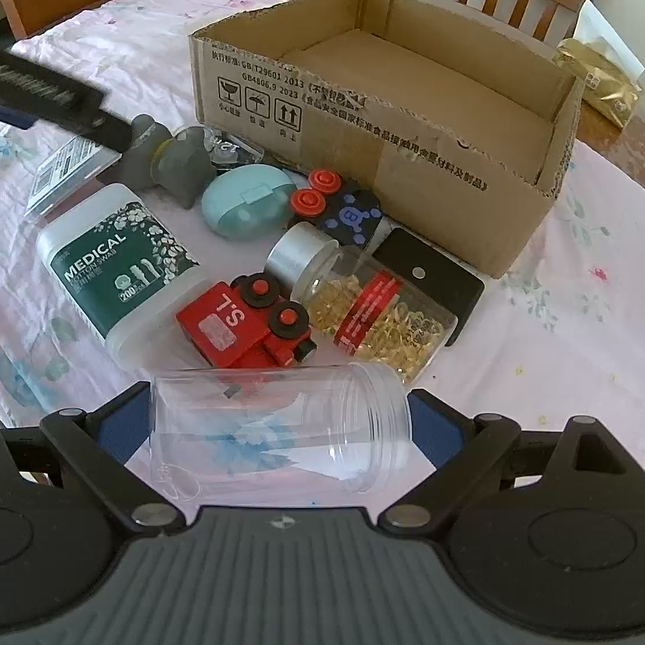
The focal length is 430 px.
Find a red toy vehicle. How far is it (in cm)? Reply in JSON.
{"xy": [240, 326], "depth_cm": 19.3}
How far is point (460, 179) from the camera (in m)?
0.209
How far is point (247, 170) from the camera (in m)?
0.259
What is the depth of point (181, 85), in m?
0.340
